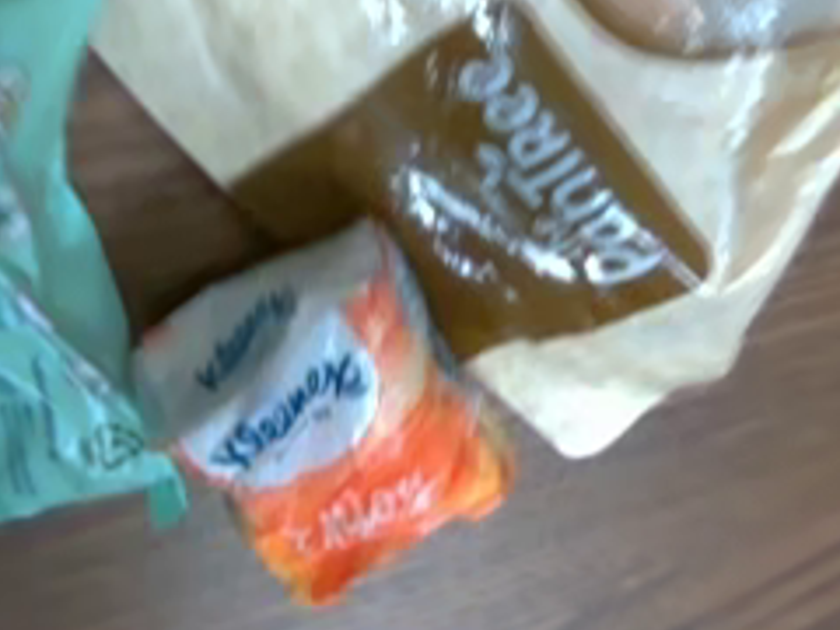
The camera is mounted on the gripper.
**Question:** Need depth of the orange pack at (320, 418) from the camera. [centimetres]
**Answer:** Measured from the camera, the orange pack at (320, 418) is 20.1 cm away.

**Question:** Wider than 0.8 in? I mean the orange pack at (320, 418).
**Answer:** yes

